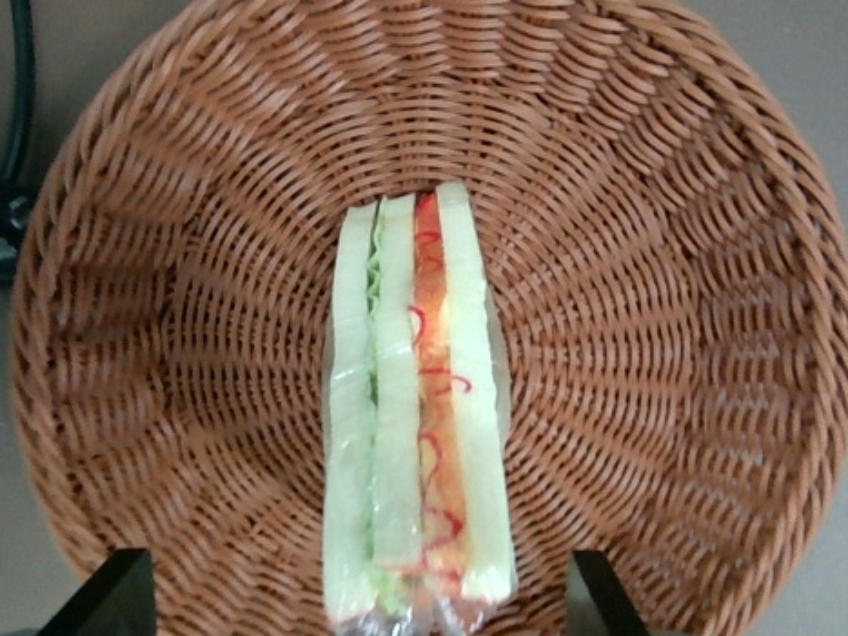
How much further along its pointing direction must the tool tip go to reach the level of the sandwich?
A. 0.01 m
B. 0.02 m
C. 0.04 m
C
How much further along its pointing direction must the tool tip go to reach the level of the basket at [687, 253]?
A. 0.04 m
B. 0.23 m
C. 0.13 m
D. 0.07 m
C
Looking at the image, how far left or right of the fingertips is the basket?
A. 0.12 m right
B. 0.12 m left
A
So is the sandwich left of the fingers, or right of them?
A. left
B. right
B
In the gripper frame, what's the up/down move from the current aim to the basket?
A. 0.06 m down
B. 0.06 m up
B
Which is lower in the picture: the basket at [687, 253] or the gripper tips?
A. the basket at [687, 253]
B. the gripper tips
B
